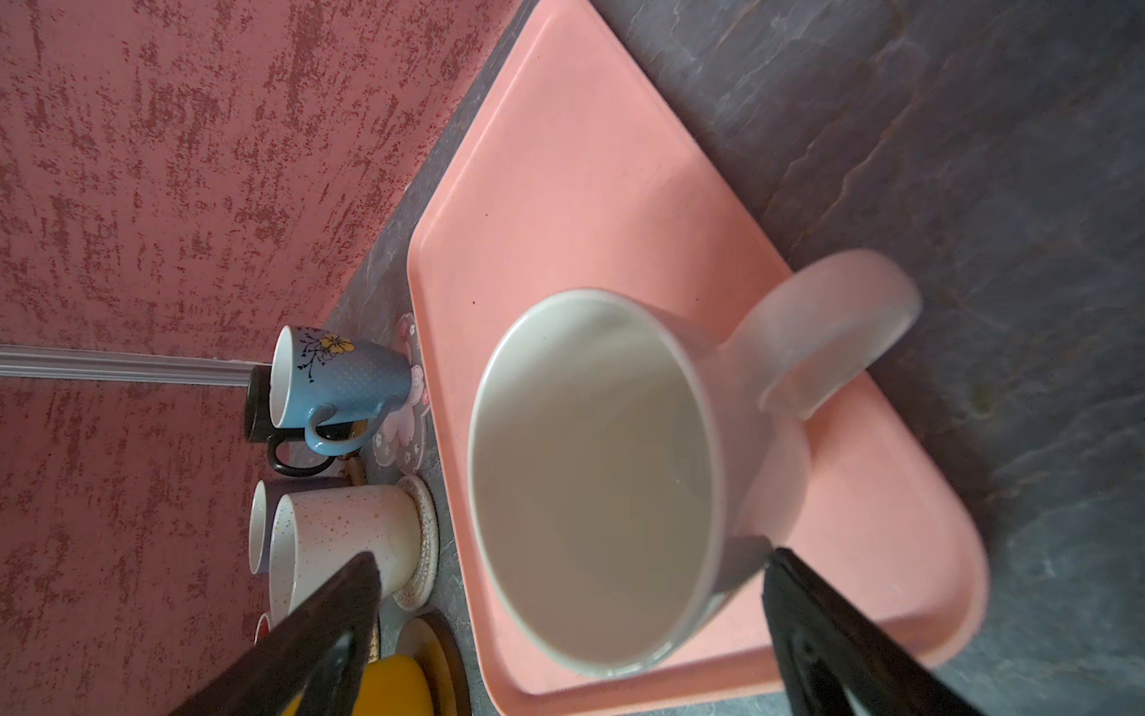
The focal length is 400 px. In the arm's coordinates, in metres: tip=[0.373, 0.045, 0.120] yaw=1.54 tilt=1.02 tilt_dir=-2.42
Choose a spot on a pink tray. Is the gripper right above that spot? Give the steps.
Pink tray: pixel (582, 195)
Where the gripper would land: (750, 517)
Offset right in the image ~ -0.083 m
Offset up in the image ~ 0.168 m
Image right, in the arm's axes = (cos(yaw), sin(yaw)) = (cos(1.54), sin(1.54)) = (0.031, 1.000)
Image up, in the arm's axes = (-sin(yaw), cos(yaw)) = (-1.000, 0.031)
Move = offset right * image right + offset up * image up = -0.083 * (0.031, 1.000) + 0.168 * (-1.000, 0.031) = (-0.171, -0.078) m
New position = tip + move = (0.373, 0.045) + (-0.171, -0.078) = (0.202, -0.033) m
Distance to move = sqrt((-0.171)**2 + (-0.078)**2) = 0.188 m
Lined up (within 0.02 m)? 0.188 >= 0.02, so no
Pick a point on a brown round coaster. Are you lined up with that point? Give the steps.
Brown round coaster: pixel (427, 642)
Where the gripper would land: (750, 517)
Offset right in the image ~ -0.255 m
Offset up in the image ~ -0.116 m
Image right, in the arm's axes = (cos(yaw), sin(yaw)) = (cos(1.54), sin(1.54)) = (0.031, 1.000)
Image up, in the arm's axes = (-sin(yaw), cos(yaw)) = (-1.000, 0.031)
Move = offset right * image right + offset up * image up = -0.255 * (0.031, 1.000) + (-0.116) * (-1.000, 0.031) = (0.108, -0.259) m
New position = tip + move = (0.373, 0.045) + (0.108, -0.259) = (0.481, -0.214) m
Distance to move = sqrt(0.108**2 + (-0.259)**2) = 0.281 m
Lined up (within 0.02 m)? 0.281 >= 0.02, so no
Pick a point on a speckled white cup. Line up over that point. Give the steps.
Speckled white cup: pixel (328, 523)
Where the gripper would land: (750, 517)
Offset right in the image ~ -0.274 m
Offset up in the image ~ -0.027 m
Image right, in the arm's axes = (cos(yaw), sin(yaw)) = (cos(1.54), sin(1.54)) = (0.031, 1.000)
Image up, in the arm's axes = (-sin(yaw), cos(yaw)) = (-1.000, 0.031)
Move = offset right * image right + offset up * image up = -0.274 * (0.031, 1.000) + (-0.027) * (-1.000, 0.031) = (0.019, -0.275) m
New position = tip + move = (0.373, 0.045) + (0.019, -0.275) = (0.392, -0.230) m
Distance to move = sqrt(0.019**2 + (-0.275)**2) = 0.276 m
Lined up already (within 0.02 m)? 0.276 >= 0.02, so no
